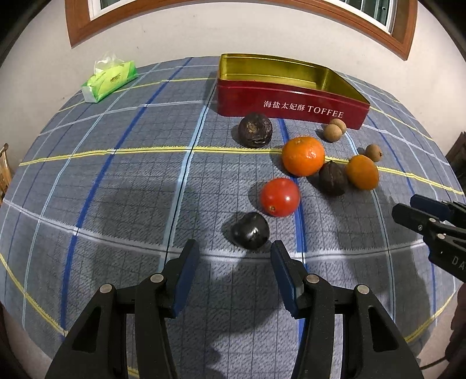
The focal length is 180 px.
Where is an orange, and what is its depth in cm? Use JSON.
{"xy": [303, 154], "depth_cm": 14.3}
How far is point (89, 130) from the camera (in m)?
0.22
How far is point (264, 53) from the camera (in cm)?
50.7
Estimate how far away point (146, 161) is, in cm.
17.7
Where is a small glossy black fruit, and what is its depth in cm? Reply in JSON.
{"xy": [332, 177], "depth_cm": 14.2}
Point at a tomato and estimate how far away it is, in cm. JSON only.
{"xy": [280, 196], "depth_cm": 12.8}
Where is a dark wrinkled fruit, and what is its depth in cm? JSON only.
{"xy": [254, 128], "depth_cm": 17.5}
